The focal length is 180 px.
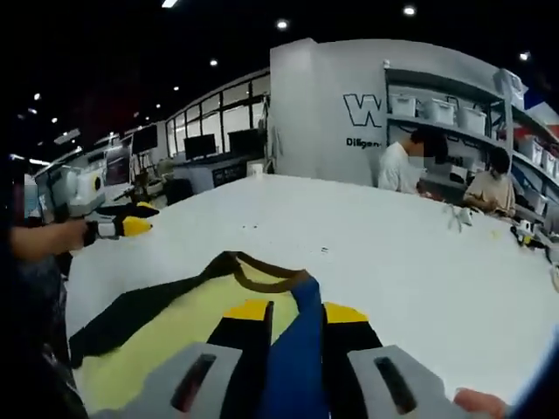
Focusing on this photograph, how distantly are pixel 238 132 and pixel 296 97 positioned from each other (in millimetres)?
1667

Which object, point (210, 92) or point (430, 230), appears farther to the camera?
point (210, 92)

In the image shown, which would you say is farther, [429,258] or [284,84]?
[284,84]

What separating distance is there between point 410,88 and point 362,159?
127.2 centimetres

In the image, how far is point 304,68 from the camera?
2.020 m

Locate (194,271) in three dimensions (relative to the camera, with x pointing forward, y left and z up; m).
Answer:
(0.326, 0.192, -0.110)

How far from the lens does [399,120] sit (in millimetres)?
1460

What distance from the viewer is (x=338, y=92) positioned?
205.9cm

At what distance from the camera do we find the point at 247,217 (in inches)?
21.98

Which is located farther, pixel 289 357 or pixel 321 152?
pixel 321 152

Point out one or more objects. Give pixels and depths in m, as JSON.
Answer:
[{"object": "yellow garment", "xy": [196, 323], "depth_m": 0.213}]

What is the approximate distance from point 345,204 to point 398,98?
1641mm

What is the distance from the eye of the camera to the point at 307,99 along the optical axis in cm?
224.0

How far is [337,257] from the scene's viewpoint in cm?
36.5

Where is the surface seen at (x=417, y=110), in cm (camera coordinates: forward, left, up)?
(148.3, -148.0, 124.7)

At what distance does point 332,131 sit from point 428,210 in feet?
7.065

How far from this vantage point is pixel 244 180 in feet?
3.429

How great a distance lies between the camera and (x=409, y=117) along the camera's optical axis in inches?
52.10
